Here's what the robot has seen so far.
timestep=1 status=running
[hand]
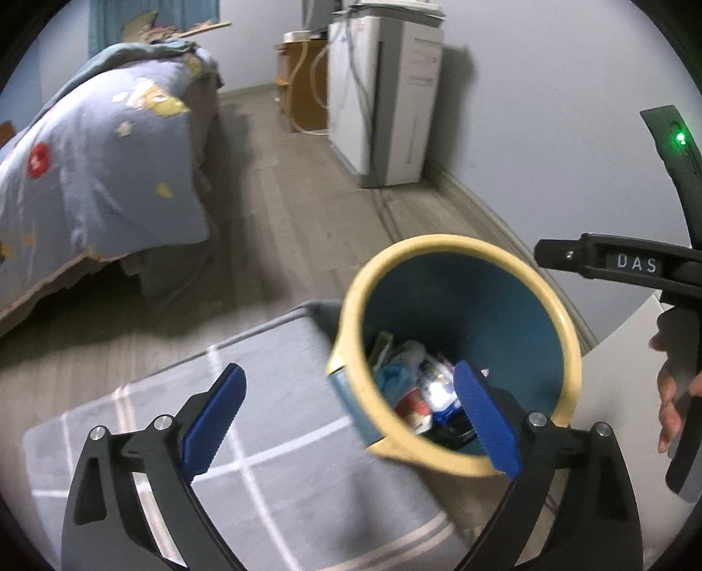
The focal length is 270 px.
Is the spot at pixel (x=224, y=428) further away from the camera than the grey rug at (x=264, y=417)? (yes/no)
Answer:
No.
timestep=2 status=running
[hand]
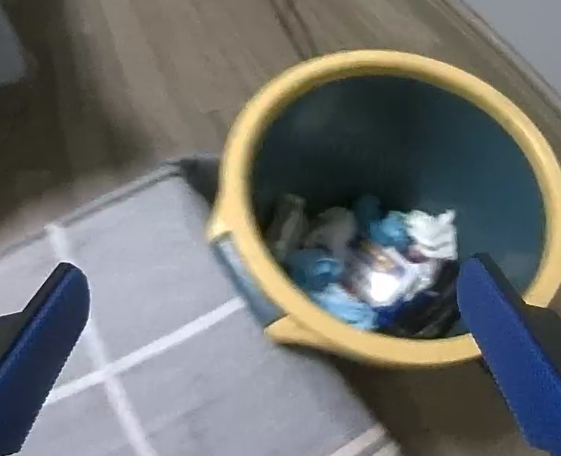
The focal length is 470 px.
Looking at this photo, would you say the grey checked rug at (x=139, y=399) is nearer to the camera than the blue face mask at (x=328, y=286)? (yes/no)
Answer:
Yes.
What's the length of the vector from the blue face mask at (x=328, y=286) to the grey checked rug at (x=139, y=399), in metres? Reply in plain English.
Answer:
I'd say 0.203 m.
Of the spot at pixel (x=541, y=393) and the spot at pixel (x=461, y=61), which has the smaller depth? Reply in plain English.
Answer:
the spot at pixel (x=541, y=393)
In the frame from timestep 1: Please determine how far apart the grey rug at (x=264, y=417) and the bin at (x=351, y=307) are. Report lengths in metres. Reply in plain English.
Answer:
Around 0.124 m.
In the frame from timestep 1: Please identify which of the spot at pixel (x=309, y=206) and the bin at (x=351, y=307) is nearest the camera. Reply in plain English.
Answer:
The nearer one is the bin at (x=351, y=307).
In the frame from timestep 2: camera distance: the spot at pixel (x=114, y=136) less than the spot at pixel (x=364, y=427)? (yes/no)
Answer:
No.
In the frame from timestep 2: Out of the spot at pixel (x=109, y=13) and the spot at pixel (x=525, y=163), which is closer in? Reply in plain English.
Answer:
The spot at pixel (x=525, y=163) is nearer.
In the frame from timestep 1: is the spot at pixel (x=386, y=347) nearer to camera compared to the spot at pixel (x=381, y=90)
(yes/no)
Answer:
Yes.
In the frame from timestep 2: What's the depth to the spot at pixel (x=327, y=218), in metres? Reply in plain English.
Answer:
Around 0.520 m.
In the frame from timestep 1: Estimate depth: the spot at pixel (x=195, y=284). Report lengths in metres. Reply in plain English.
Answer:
Depth: 0.576 m.
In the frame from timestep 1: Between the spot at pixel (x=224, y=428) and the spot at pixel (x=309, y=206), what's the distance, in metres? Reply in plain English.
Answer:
About 0.758 m apart.
